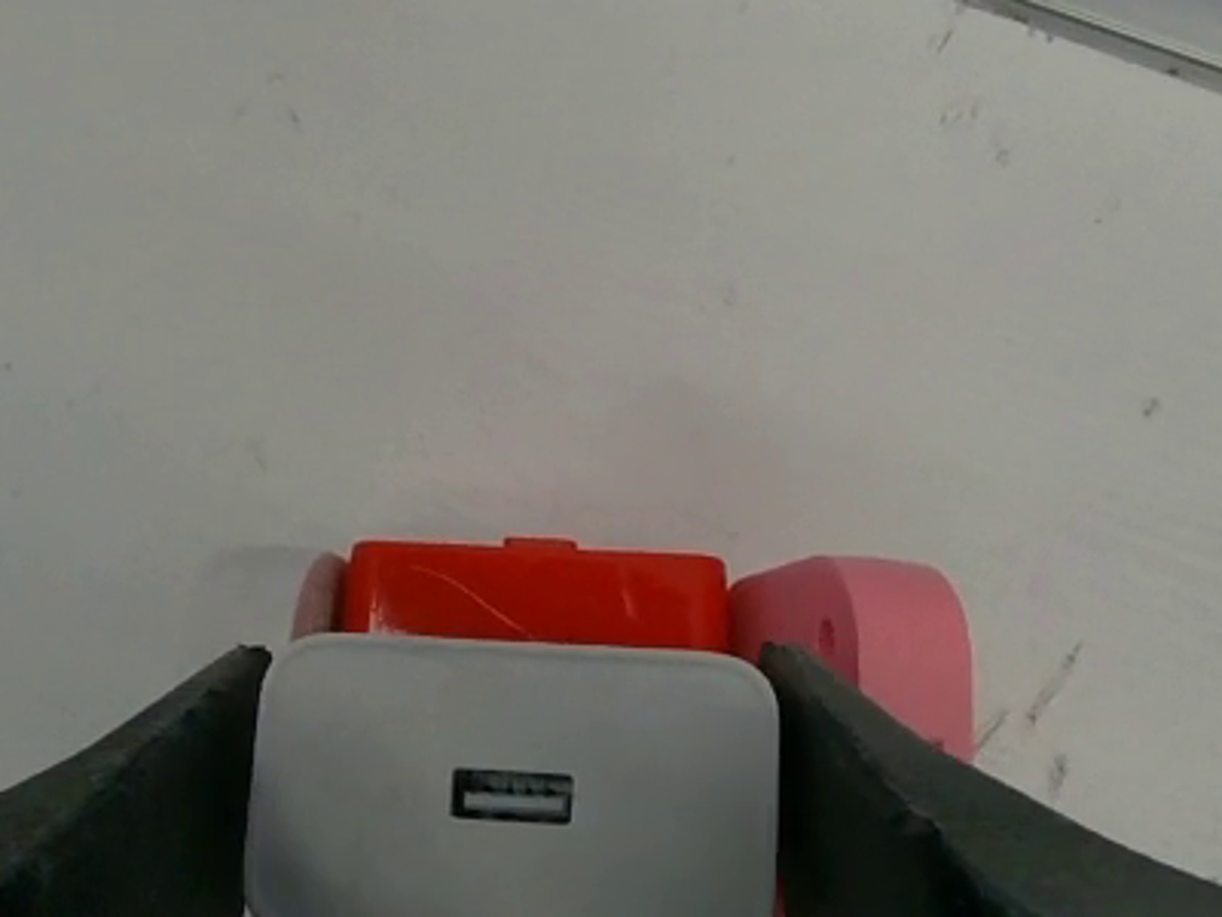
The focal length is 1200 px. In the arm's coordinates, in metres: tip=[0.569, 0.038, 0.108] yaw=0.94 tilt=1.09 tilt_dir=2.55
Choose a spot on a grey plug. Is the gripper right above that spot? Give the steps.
Grey plug: pixel (511, 799)
Where the gripper would land: (519, 667)
Offset right in the image ≈ 0.003 m
Offset up in the image ≈ -0.015 m
Image right, in the arm's axes = (cos(yaw), sin(yaw)) = (cos(0.94), sin(0.94)) = (0.590, 0.808)
Image up, in the arm's axes = (-sin(yaw), cos(yaw)) = (-0.808, 0.590)
Move = offset right × image right + offset up × image up = 0.003 × (0.590, 0.808) + (-0.015) × (-0.808, 0.590) = (0.014, -0.006) m
Goal = tip + move = (0.569, 0.038) + (0.014, -0.006) = (0.583, 0.032) m
Distance to move = √(0.014² + (-0.006)²) = 0.015 m
Lined up (within 0.02 m)? 0.015 < 0.02, so yes
